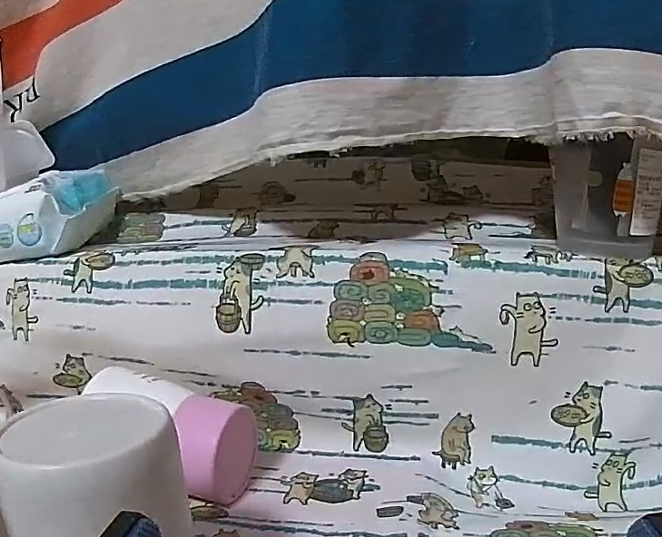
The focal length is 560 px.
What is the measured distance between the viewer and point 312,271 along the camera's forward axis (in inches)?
14.84

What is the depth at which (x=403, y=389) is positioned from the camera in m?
0.375

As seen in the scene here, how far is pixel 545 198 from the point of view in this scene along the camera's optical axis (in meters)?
0.492

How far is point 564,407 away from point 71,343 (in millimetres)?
374

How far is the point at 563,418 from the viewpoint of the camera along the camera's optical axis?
1.182 ft

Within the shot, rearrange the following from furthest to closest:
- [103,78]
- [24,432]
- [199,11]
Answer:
1. [103,78]
2. [199,11]
3. [24,432]

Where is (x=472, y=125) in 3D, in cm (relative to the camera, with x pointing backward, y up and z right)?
(-38.5, 10.5, 9.9)

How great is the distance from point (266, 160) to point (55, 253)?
19.7 cm

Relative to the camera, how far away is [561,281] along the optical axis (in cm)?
34.9

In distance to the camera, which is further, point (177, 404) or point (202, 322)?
point (202, 322)

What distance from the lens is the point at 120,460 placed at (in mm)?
165

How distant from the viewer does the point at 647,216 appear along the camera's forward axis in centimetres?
33.5

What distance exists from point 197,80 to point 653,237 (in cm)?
36.2

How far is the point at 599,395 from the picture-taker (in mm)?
353

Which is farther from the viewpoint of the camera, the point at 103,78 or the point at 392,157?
the point at 392,157

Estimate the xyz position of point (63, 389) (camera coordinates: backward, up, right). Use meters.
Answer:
(-0.416, -0.091, -0.223)

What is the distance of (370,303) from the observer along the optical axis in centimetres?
36.9

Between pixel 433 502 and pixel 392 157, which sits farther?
pixel 392 157

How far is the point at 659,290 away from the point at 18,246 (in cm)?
49.1

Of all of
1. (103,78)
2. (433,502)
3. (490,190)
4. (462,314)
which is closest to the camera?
(433,502)

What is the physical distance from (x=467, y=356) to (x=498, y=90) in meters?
0.192

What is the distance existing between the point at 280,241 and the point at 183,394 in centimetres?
13.8

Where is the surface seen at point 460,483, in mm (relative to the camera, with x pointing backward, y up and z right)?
(-361, -150, 90)
